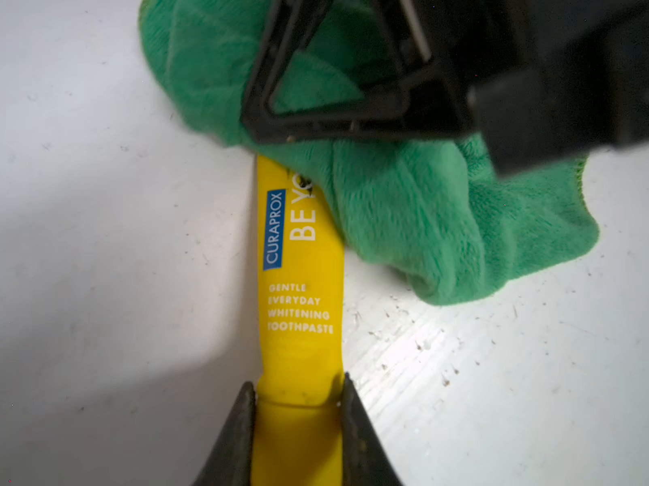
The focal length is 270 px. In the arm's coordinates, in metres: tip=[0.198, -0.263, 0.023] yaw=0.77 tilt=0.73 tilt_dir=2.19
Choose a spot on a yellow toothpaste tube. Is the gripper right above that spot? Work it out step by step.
Yellow toothpaste tube: at (303, 269)
Where the gripper would land: (290, 393)
Error right in the image ≈ 0.004 m
Error up in the image ≈ 0.040 m
Image right, in the arm's axes = (cos(yaw), sin(yaw)) = (cos(0.77), sin(0.77)) = (0.718, 0.696)
Image up, in the arm's axes = (-sin(yaw), cos(yaw)) = (-0.696, 0.718)
Move = error right · image right + error up · image up = 0.004 · (0.718, 0.696) + 0.040 · (-0.696, 0.718) = (-0.025, 0.032) m
Goal = tip + move = (0.198, -0.263) + (-0.025, 0.032) = (0.173, -0.231) m
Length of the move = √((-0.025)² + 0.032²) = 0.041 m
Lined up (within 0.02 m)? 0.041 ≥ 0.02, so no
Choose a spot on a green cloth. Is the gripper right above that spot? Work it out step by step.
Green cloth: at (428, 219)
Where the gripper would land: (290, 393)
Error right in the image ≈ 0.042 m
Error up in the image ≈ 0.053 m
Image right, in the arm's axes = (cos(yaw), sin(yaw)) = (cos(0.77), sin(0.77)) = (0.718, 0.696)
Image up, in the arm's axes = (-sin(yaw), cos(yaw)) = (-0.696, 0.718)
Move = error right · image right + error up · image up = 0.042 · (0.718, 0.696) + 0.053 · (-0.696, 0.718) = (-0.007, 0.067) m
Goal = tip + move = (0.198, -0.263) + (-0.007, 0.067) = (0.191, -0.196) m
Length of the move = √((-0.007)² + 0.067²) = 0.067 m
Lined up (within 0.02 m)? 0.067 ≥ 0.02, so no
